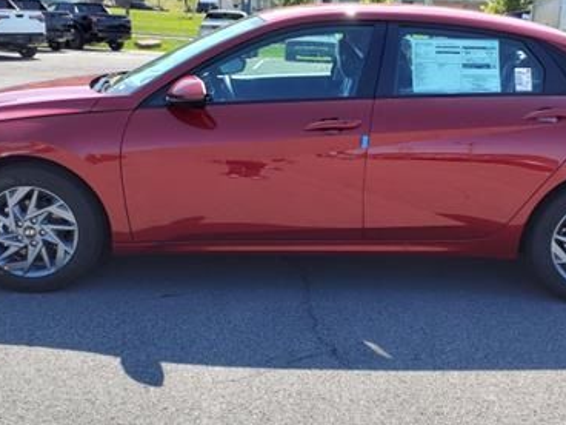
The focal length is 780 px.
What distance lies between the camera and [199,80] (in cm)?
417

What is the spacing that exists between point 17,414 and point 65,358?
52 centimetres

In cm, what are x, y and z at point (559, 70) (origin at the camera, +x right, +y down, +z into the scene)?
(156, -80, 431)

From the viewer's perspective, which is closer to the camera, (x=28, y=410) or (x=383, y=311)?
(x=28, y=410)

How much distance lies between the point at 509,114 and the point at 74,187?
2414 millimetres

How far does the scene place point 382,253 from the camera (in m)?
4.38

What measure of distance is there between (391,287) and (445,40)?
146 cm

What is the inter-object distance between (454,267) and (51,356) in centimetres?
254

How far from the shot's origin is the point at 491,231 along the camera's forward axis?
4331mm

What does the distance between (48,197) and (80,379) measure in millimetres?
1259

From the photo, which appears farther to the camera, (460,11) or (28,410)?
(460,11)

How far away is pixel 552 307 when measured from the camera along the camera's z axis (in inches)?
170

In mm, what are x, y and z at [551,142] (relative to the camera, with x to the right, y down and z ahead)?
(1465, -382, 4188)

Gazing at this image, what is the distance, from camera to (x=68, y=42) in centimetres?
2951

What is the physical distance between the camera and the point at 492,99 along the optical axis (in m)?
4.26

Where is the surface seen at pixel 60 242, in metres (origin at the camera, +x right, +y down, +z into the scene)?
(-1.23, 0.16, 4.42)

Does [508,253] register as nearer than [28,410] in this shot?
No

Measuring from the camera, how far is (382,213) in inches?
168

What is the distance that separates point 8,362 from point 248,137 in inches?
63.4

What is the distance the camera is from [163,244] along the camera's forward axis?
4.40 meters

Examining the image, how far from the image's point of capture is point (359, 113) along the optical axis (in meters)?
4.19
